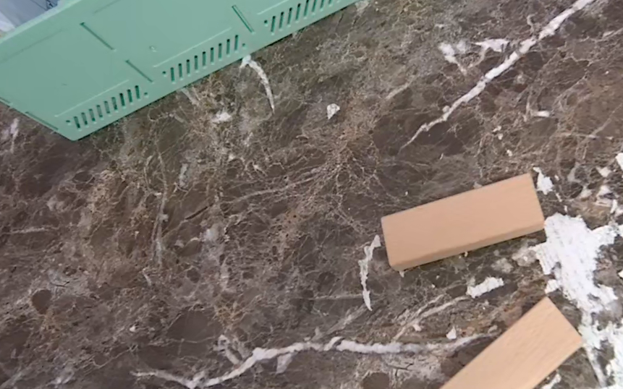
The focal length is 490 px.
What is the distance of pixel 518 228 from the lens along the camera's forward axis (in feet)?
0.82

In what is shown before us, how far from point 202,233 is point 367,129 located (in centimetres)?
12.8

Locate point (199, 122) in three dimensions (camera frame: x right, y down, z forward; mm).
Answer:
(-75, -46, 377)

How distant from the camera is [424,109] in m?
0.31

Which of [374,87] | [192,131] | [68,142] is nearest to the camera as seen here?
[374,87]

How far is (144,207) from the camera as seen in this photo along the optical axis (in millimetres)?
372

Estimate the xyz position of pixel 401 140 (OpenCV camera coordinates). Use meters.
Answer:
(0.059, -0.032, 0.310)

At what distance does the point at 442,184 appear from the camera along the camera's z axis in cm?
29.1

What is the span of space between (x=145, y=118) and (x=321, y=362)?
0.22m

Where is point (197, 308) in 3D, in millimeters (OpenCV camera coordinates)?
(-70, 70, 330)

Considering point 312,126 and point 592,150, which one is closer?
point 592,150

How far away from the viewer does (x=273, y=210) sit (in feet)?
1.09

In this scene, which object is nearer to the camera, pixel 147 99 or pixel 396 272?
pixel 396 272

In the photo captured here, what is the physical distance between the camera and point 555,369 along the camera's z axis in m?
0.23

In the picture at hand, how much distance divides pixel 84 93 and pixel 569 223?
0.33 m

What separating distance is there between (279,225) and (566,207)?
17.9cm

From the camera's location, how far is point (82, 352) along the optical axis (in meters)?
0.35

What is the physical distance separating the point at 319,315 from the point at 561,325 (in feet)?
0.46

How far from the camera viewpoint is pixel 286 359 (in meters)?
0.29

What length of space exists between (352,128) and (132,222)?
16.7cm

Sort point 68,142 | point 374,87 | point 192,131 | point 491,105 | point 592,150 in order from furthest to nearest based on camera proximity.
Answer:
point 68,142
point 192,131
point 374,87
point 491,105
point 592,150

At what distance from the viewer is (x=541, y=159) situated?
0.27 m

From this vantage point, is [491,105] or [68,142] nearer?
[491,105]
